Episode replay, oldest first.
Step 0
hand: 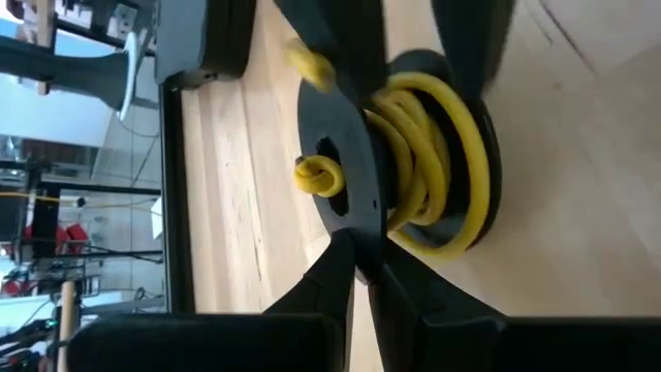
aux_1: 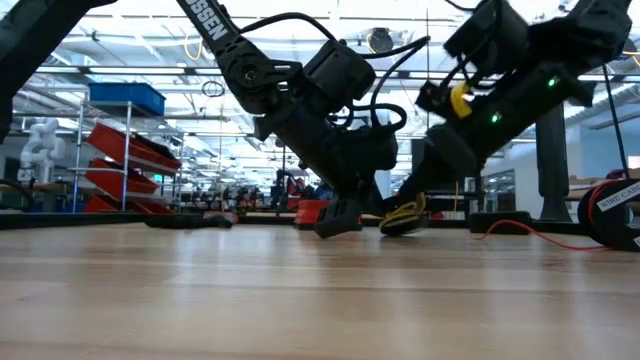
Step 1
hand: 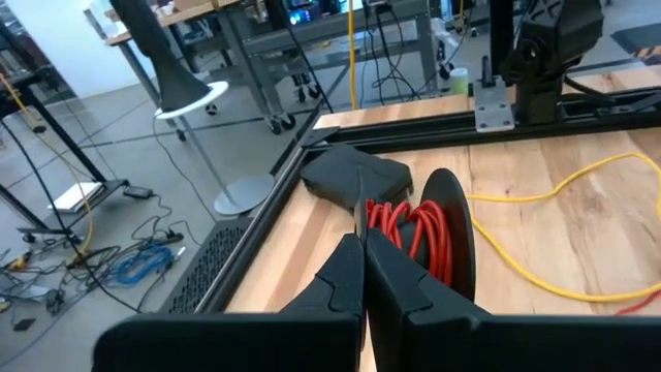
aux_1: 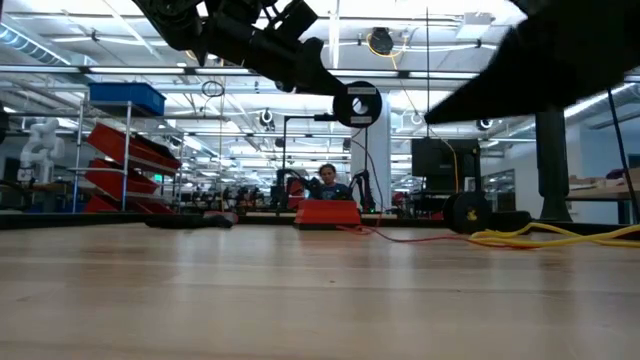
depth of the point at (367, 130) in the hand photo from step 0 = 0.085 m.
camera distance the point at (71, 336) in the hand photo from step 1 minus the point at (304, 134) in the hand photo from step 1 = -0.961 m.
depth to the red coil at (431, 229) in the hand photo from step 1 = 0.121 m.
